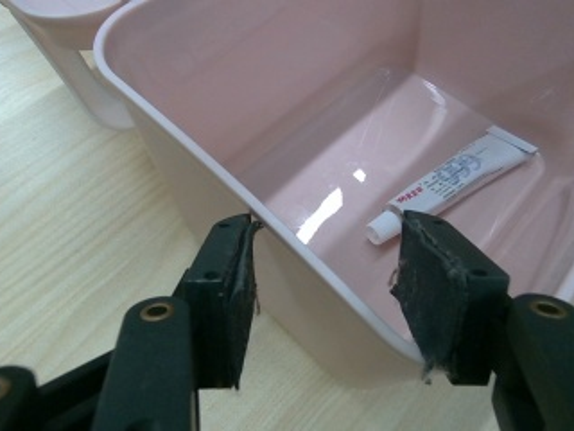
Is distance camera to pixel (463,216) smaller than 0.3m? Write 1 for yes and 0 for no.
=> 1
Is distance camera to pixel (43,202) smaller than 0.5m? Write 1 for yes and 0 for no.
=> 1
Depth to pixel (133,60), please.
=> 0.143m
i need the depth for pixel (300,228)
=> 0.227m
